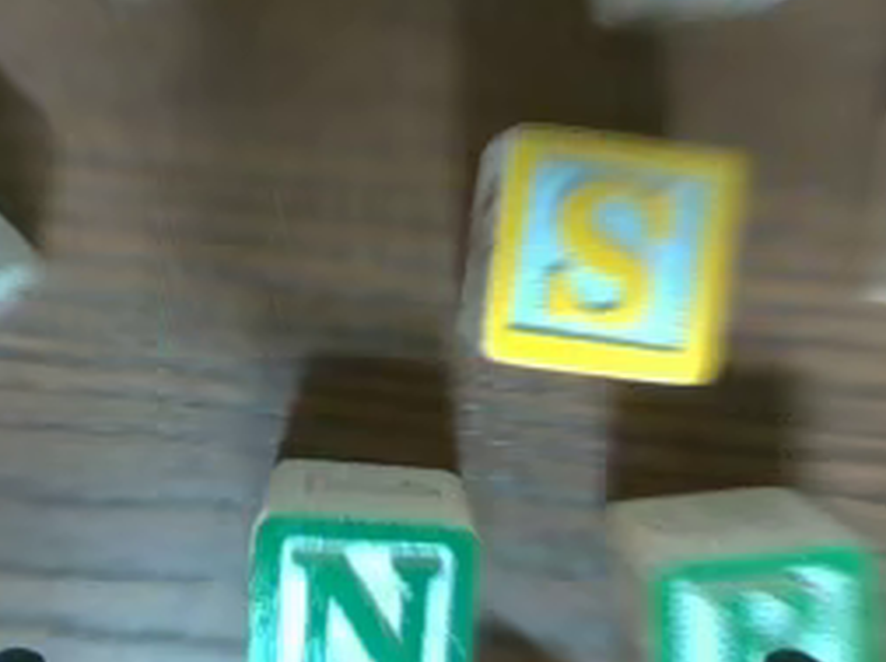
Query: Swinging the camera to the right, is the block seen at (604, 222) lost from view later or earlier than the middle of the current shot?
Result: later
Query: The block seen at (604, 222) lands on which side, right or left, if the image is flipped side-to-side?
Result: left
